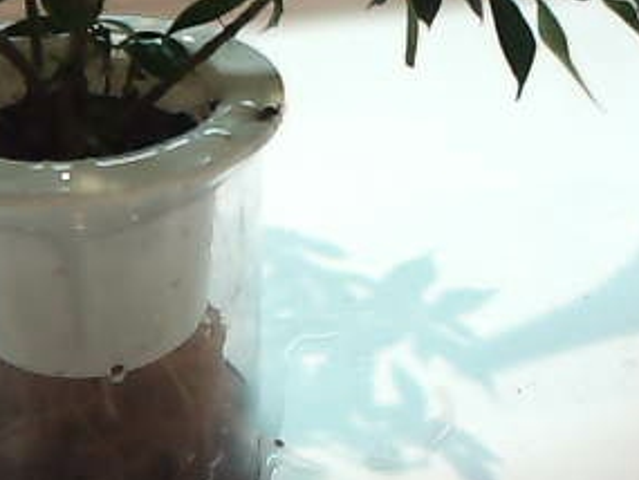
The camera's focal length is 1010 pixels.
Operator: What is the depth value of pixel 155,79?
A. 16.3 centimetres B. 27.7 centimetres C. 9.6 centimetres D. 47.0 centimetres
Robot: B
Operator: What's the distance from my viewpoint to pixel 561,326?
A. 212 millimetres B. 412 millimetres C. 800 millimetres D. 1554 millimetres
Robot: B
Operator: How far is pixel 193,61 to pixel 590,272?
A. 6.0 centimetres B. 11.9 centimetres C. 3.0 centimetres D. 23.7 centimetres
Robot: D
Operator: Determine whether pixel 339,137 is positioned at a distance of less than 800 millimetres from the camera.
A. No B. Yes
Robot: B
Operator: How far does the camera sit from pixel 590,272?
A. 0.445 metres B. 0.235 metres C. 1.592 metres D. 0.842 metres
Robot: A
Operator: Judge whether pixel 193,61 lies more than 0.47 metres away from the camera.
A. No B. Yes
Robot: A
